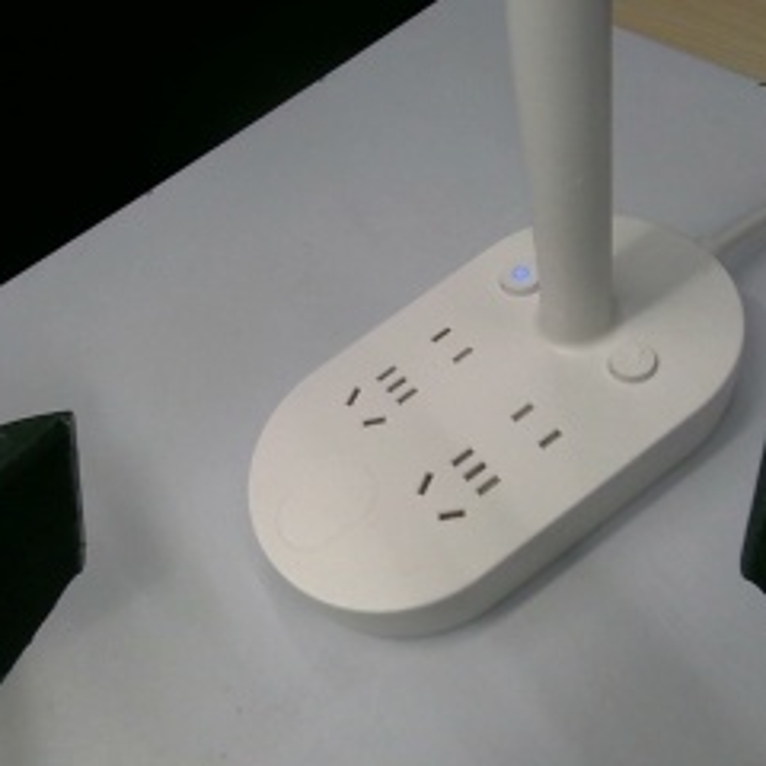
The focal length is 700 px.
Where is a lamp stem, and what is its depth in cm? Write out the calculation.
Location: (569, 157)
Opposite edges: (532, 172), (612, 171)
Apparent size = sqrt((612 - 532)^2 + (172 - 171)^2) = 80 px
Physical size ≈ 2.1 cm
Depth = focal length * physical size / apparent size = 700 * 2.1 / 80 = 18.4 cm
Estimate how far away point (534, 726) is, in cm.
19.8
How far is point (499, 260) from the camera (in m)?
0.261
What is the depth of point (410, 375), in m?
0.244
